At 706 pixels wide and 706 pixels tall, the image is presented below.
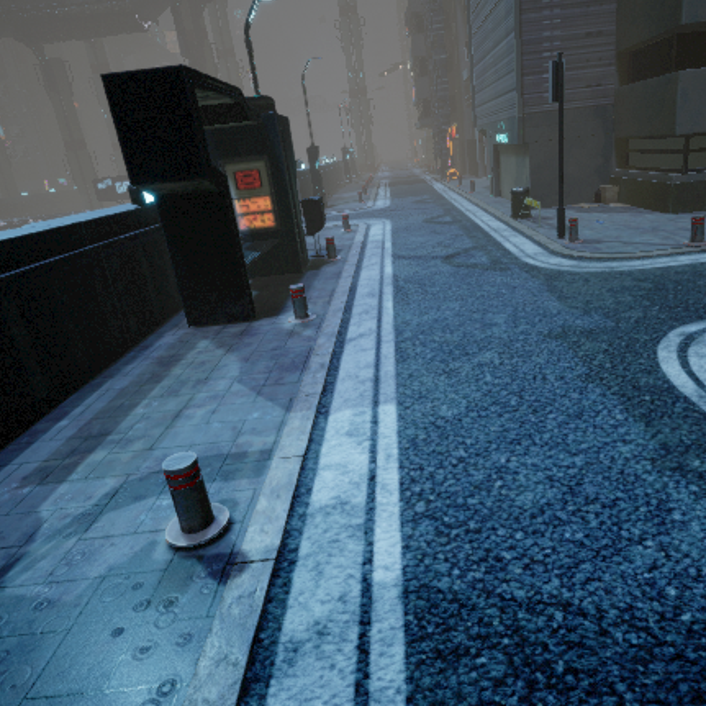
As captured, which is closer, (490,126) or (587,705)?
(587,705)

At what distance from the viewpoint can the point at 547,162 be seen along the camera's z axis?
16.7m

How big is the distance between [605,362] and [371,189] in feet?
109

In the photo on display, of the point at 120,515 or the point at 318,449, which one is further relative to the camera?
the point at 318,449

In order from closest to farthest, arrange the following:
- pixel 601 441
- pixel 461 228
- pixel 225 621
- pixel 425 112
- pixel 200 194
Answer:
1. pixel 225 621
2. pixel 601 441
3. pixel 200 194
4. pixel 461 228
5. pixel 425 112

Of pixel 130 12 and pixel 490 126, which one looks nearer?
pixel 490 126

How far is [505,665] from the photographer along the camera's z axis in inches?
104

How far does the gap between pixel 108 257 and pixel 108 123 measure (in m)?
71.3

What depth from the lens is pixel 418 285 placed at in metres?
9.87

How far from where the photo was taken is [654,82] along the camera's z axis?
13.3 metres

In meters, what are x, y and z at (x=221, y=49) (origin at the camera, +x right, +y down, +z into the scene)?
(-15.65, -36.87, 63.98)

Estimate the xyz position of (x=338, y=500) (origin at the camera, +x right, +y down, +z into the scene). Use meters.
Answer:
(-0.10, 1.13, 4.11)

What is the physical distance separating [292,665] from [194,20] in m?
63.1

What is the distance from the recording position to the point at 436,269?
10.9 metres

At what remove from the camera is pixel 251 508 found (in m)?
4.19

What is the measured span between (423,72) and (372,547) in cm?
4404

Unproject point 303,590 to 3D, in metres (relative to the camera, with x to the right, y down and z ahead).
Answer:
(-0.29, 1.47, 3.36)

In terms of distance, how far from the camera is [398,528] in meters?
3.70

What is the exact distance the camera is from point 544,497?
374cm

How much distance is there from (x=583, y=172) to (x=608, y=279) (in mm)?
9989

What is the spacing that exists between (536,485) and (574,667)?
1465 mm

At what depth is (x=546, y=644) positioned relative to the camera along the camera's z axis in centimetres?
270

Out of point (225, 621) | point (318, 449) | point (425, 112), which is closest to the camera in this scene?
point (225, 621)
